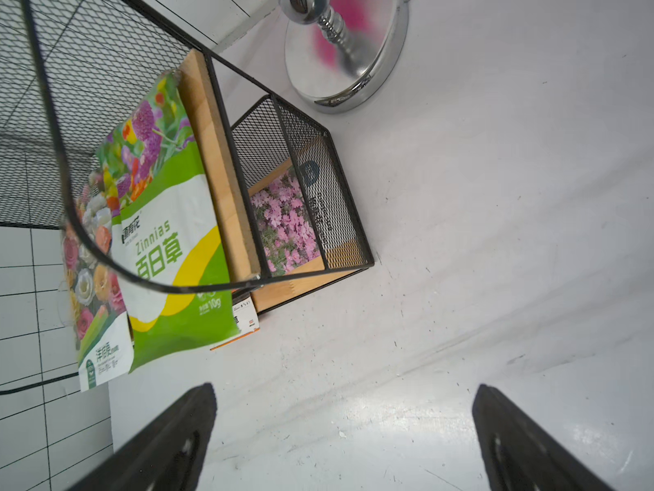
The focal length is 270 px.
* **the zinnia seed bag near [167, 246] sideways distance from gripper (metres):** 0.120 left
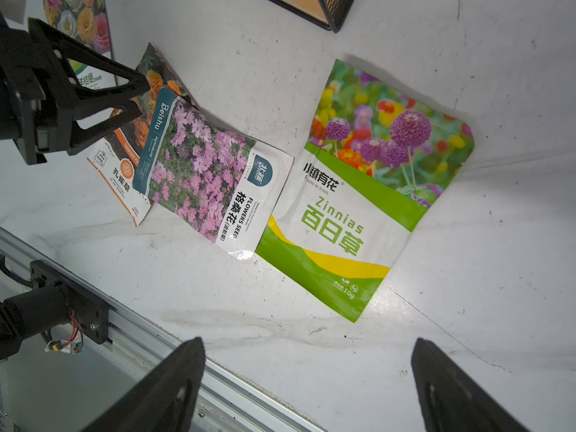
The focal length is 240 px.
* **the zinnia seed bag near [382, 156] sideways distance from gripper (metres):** 0.056 right
